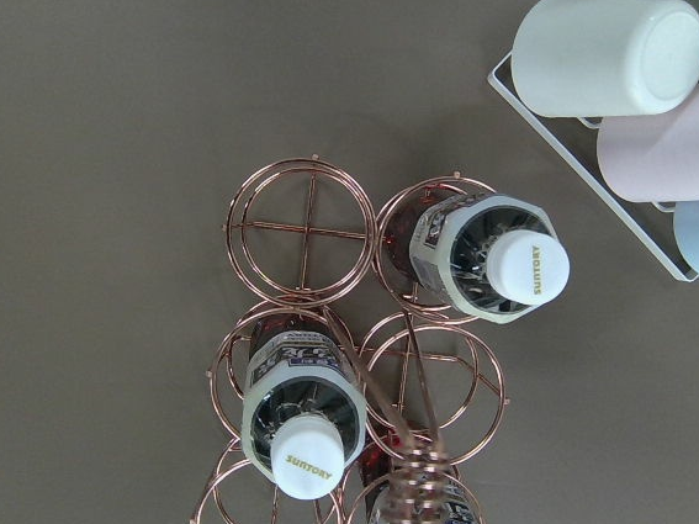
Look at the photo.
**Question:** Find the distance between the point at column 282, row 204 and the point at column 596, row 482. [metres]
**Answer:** 0.338 m

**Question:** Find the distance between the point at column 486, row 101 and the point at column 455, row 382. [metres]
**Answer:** 0.223 m

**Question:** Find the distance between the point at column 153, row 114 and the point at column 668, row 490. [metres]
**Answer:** 0.509 m

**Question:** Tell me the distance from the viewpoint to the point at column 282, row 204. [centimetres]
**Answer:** 44.2 cm

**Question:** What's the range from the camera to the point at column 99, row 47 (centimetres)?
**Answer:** 42.9 cm

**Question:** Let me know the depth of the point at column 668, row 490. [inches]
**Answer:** 18.4 in

